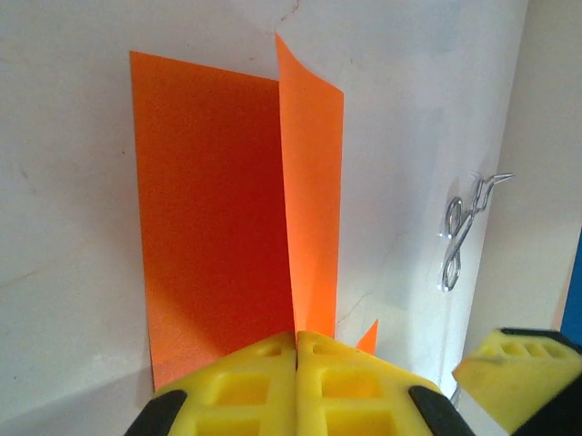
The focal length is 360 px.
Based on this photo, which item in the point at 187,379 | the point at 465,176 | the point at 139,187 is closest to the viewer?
the point at 187,379

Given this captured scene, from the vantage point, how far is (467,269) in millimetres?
501

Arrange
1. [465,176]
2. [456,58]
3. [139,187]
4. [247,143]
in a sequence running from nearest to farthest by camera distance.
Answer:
1. [139,187]
2. [247,143]
3. [456,58]
4. [465,176]

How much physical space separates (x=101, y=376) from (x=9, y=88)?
0.224 ft

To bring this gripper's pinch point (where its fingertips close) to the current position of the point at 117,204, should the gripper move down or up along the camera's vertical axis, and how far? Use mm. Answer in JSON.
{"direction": "up", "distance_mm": 38}

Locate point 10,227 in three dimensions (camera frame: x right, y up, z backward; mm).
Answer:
(-55, -2, -69)

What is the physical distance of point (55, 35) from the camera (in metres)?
0.070

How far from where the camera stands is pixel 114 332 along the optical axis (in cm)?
9.0

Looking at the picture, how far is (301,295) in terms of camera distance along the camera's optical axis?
15.9 cm

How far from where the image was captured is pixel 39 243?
0.074 meters

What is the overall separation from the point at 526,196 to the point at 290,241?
0.613 m

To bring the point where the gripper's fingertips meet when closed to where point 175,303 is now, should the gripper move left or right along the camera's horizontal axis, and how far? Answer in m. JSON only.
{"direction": "left", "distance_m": 0.035}

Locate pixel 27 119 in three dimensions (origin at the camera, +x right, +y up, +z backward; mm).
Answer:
(-51, 19, -69)

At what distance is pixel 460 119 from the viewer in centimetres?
33.7

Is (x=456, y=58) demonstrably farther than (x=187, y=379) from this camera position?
Yes

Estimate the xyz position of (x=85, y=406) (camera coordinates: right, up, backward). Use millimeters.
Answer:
(-51, -47, -87)

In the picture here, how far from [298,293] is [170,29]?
0.110 m

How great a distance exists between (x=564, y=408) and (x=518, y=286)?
1.621 feet

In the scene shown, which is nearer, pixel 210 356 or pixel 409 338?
pixel 210 356

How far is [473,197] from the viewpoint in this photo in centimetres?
44.7

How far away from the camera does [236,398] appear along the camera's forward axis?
73mm

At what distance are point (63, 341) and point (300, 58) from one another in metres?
0.115

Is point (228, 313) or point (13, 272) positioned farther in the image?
point (228, 313)

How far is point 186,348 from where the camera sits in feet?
0.364

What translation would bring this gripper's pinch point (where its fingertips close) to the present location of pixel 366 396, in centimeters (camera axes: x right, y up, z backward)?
(1.4, -0.1, 2.2)

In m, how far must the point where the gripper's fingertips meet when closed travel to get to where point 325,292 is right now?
0.083

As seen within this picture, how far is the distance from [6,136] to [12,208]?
0.54 inches
